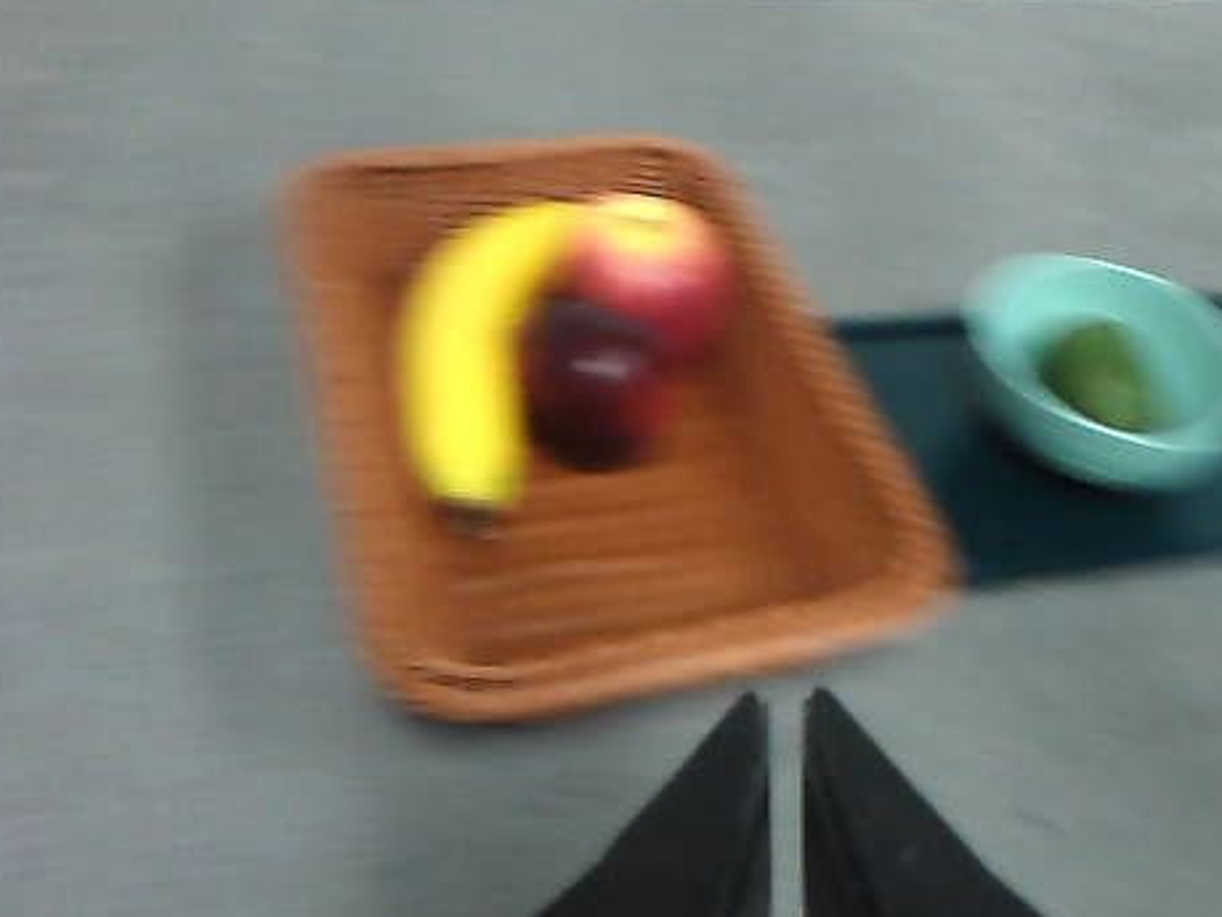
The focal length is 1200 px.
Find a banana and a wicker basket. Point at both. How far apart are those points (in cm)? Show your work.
Banana: at (482, 277), depth ≈ 50.4 cm
Wicker basket: at (777, 535), depth ≈ 48.1 cm
Difference in the image plane ≈ 16.3 cm
Depth difference = 50.4 - 48.1 = 2.3 cm
Straight-line distance = √(difference in the image plane² + depth difference²) = √(16.3² + 2.3²) = 16.5 cm
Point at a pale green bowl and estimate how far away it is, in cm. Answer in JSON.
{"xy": [1212, 376], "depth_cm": 54.4}
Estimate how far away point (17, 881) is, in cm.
35.7
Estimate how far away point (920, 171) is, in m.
0.72
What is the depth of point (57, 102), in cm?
63.6
